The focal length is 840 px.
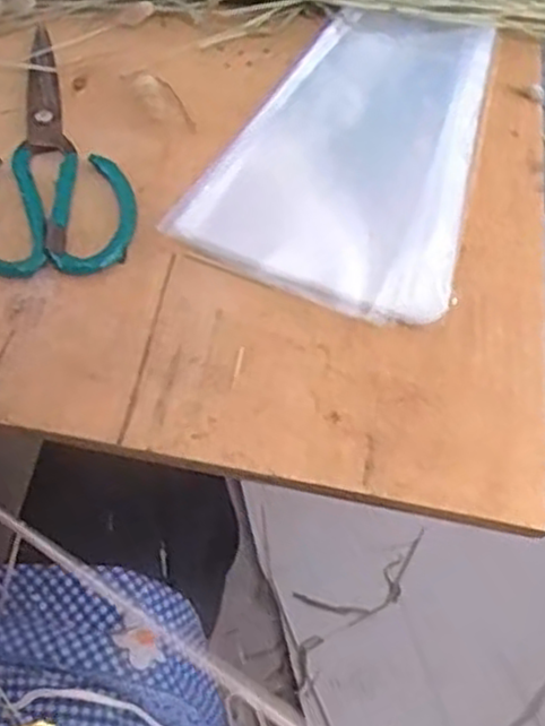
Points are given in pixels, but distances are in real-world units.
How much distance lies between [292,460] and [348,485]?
3.2cm

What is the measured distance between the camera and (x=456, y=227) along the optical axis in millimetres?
543

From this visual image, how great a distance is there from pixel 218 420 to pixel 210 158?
199 mm

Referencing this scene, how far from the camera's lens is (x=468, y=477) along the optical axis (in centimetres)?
45.0

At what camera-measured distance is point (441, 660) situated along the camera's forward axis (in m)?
0.952

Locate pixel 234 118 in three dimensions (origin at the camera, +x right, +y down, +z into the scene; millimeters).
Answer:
(-27, -169, 582)

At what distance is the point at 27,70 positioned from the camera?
22.72 inches

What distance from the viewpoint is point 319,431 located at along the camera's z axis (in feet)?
1.509

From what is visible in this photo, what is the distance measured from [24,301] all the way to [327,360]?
0.180m

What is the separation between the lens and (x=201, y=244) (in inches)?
20.30

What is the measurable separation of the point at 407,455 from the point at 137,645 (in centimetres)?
18.3

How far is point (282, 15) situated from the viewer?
63.2 cm

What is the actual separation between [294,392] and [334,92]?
0.234 m

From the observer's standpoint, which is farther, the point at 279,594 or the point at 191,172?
the point at 279,594

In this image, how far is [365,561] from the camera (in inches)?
38.82

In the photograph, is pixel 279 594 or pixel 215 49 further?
pixel 279 594

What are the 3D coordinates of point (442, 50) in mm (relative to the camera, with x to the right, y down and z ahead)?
(125, -231, 631)

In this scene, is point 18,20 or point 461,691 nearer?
point 18,20

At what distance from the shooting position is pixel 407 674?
940mm

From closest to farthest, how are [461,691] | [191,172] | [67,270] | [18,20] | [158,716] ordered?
[158,716] → [67,270] → [191,172] → [18,20] → [461,691]

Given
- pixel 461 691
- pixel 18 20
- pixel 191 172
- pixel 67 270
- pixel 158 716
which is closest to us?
pixel 158 716

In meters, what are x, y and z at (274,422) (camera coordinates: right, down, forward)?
(0.001, 0.032, 0.458)

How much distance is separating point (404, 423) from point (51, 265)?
8.91 inches
